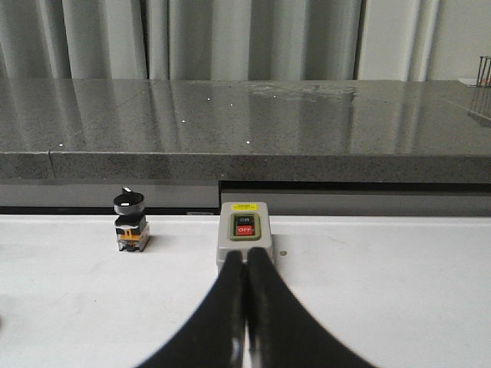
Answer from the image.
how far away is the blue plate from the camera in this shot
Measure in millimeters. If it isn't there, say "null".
null
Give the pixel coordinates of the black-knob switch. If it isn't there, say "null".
(130, 220)
